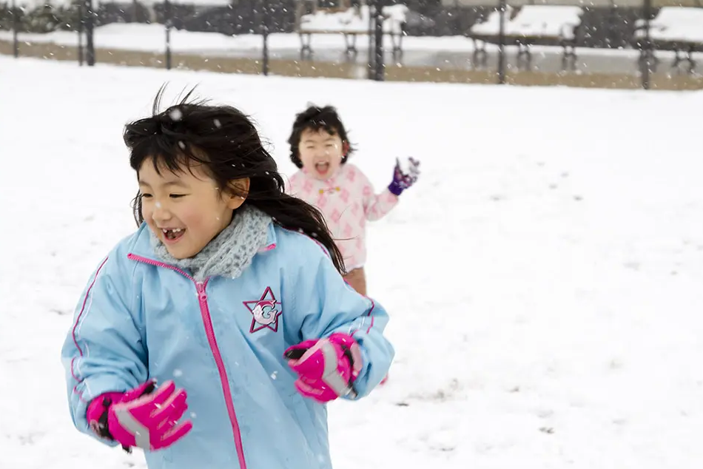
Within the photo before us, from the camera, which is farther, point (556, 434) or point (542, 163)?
point (542, 163)

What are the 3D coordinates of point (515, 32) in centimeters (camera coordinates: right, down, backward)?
(255, -314, -1487)

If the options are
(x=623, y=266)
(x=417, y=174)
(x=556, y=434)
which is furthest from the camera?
(x=623, y=266)

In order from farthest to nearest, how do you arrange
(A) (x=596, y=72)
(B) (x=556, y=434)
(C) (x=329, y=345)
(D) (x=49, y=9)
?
(D) (x=49, y=9)
(A) (x=596, y=72)
(B) (x=556, y=434)
(C) (x=329, y=345)

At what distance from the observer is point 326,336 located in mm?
2200

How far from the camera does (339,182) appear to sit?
4.93 metres

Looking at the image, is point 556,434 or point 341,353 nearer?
point 341,353

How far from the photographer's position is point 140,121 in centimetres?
223

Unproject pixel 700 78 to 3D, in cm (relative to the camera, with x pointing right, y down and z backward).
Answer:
(488, -219, -1337)

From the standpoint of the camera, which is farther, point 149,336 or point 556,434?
point 556,434

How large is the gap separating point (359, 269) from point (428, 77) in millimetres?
9245

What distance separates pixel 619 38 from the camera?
1700 centimetres

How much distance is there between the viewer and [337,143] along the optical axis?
4800 millimetres

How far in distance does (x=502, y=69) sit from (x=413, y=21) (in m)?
5.87

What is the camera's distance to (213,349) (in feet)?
7.16

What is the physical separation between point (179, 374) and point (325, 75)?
1238 cm

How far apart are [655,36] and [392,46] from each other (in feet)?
14.2

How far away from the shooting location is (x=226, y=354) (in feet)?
7.20

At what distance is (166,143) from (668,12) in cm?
1342

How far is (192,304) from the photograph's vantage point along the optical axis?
219cm

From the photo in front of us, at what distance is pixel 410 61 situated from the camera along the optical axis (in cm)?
1564

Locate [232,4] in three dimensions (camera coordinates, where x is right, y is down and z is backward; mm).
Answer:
(-2473, -4783, -19893)

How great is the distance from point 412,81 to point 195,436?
1193cm
